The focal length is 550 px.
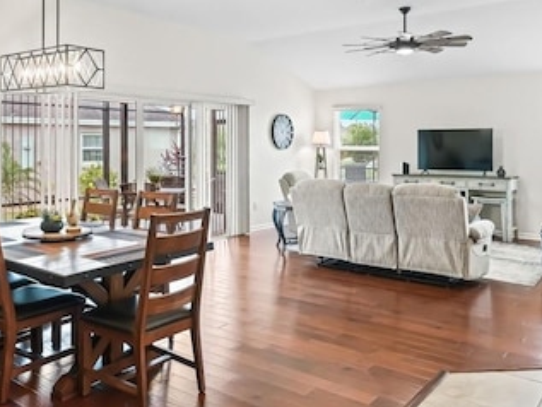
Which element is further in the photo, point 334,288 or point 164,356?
point 334,288

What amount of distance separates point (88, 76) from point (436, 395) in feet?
9.97

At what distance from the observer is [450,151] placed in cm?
853

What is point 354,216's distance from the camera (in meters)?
5.65

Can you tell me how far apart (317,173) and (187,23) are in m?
3.94

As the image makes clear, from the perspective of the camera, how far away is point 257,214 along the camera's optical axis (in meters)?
8.40

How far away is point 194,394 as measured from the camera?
3.07m

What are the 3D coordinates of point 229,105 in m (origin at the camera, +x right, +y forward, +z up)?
(-0.60, 7.80, 1.43)

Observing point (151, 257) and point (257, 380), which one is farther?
point (257, 380)

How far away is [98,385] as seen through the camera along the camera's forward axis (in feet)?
10.3

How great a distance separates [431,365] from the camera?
351 centimetres

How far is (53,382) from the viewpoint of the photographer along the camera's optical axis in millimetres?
3175

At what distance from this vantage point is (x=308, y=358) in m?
3.58

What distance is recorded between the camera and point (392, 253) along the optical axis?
5.56m

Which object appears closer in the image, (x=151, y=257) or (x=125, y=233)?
(x=151, y=257)

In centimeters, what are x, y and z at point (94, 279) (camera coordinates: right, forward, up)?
(-90, 279, -38)

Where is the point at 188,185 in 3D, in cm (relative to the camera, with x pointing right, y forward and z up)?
(-111, 728, 26)

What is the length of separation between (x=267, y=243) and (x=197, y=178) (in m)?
1.29

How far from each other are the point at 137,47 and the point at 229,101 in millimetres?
1761

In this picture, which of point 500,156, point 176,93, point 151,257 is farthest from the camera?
point 500,156

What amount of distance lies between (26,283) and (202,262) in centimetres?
130

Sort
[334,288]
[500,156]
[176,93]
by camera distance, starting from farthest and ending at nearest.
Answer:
[500,156] > [176,93] > [334,288]

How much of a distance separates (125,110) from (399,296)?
371 cm
